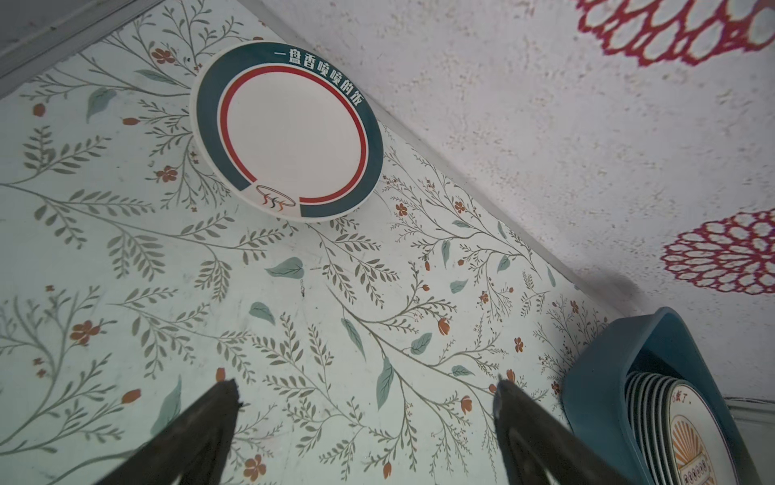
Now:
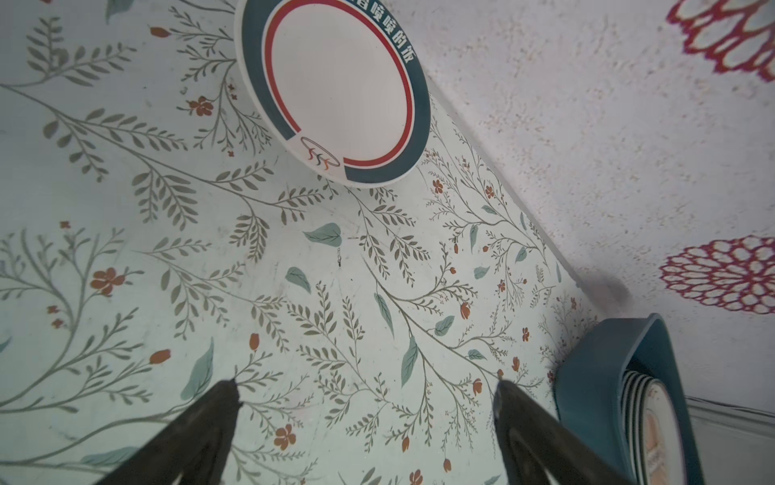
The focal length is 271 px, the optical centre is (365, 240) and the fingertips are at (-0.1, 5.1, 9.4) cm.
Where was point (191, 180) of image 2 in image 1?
[158, 236]
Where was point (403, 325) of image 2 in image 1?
[374, 347]
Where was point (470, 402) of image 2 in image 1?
[459, 422]
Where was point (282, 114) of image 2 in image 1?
[238, 168]
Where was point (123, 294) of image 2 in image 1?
[98, 342]
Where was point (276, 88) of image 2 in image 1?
[231, 148]
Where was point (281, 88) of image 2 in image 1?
[236, 147]
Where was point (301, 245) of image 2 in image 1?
[263, 281]
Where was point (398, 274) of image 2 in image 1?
[366, 297]
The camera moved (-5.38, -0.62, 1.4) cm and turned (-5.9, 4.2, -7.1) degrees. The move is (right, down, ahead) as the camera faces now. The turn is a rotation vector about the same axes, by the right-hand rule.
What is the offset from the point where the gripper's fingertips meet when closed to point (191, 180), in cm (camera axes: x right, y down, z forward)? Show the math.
Same point in image 1: (158, 236)
Lens distortion: small
Without the rotation = (158, 236) rotated by (5.9, -4.2, 7.1) degrees = (126, 178)
Parallax in x = 126 - 191 = -65 px
Pixels from centre = 126 - 365 = -239 px
Depth = (focal length * move right - pixels from centre * move ahead) / parallax = (271 * (-5.38) - (-239) * 1.4) / (-65) = (-1457.98 - (-334.6)) / (-65) = -1123.38 / (-65) = 17.3 cm
Right of the camera ≈ -11.1 cm
Down from the camera ≈ -3.6 cm
From the fingertips = (right, down, depth) - fingertips = (-11.1, -3.6, 17.3) - (-0.1, 5.1, 9.4) = (-11.0, -8.7, 7.9) cm
Between the fingers? no
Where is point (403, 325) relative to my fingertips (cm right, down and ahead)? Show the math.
Same point in image 1: (374, 347)
Lens distortion: small
Without the rotation = (374, 347) rotated by (5.9, -4.2, 7.1) degrees = (343, 315)
Parallax in x = 343 - 403 = -60 px
Pixels from centre = 343 - 365 = -22 px
Depth = (focal length * move right - pixels from centre * move ahead) / parallax = (271 * (-5.38) - (-22) * 1.4) / (-60) = (-1457.98 - (-30.8)) / (-60) = -1427.18 / (-60) = 23.8 cm
Right of the camera ≈ 3.4 cm
Down from the camera ≈ 7.0 cm
From the fingertips = (right, down, depth) - fingertips = (3.4, 7.0, 23.8) - (-0.1, 5.1, 9.4) = (3.5, 1.9, 14.4) cm
Between the fingers? no
